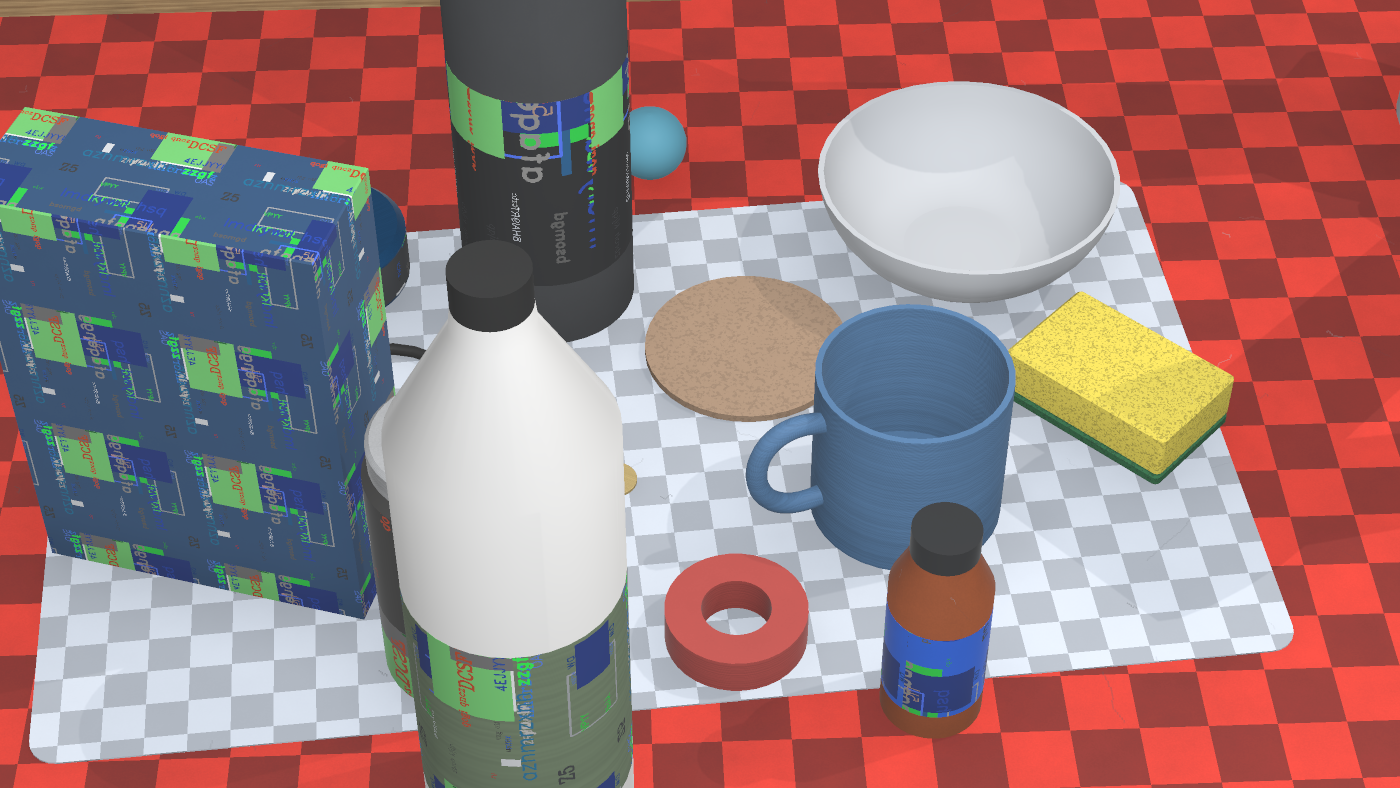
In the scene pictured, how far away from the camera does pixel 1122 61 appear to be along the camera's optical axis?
146.3 cm

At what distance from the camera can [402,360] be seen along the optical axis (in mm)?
1285

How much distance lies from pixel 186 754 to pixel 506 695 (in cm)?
21.4

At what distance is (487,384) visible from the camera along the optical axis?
880 millimetres

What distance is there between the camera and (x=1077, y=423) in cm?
123.7

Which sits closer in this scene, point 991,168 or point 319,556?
point 319,556

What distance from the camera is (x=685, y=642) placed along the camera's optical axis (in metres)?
1.128

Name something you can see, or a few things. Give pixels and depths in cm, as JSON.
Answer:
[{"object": "ball", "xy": [655, 142], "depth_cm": 135.9}]

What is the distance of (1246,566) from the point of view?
1185mm

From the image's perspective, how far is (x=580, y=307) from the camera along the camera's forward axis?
4.203 ft

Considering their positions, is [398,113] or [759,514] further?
[398,113]

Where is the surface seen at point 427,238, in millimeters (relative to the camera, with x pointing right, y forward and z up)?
(-145, 1352, 83)

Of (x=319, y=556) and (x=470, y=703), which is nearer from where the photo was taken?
(x=470, y=703)

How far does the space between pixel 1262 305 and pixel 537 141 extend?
0.393 m

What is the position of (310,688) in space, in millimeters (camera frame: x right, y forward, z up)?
(-174, 1134, -132)

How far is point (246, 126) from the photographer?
55.96 inches

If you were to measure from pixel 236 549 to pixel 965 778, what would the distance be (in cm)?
34.4

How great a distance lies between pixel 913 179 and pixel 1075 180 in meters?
0.088
